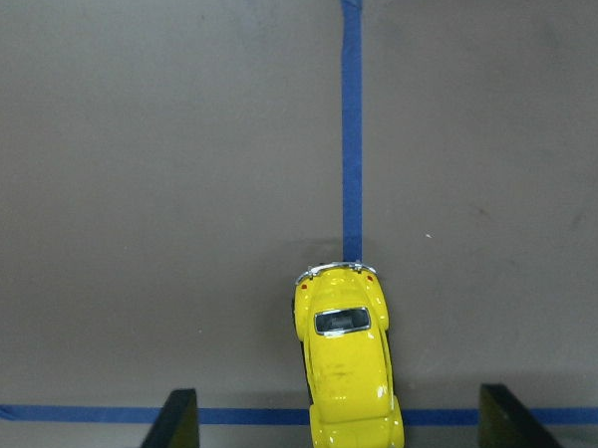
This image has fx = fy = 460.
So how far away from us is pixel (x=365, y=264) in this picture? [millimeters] 245 mm
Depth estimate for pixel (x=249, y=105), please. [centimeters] 23.5 cm
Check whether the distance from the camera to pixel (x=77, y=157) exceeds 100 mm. yes
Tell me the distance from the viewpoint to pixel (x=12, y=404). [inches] 10.4 in
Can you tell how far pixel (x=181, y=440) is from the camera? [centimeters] 12.7 cm
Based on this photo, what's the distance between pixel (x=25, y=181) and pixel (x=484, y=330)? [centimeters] 25.7 cm
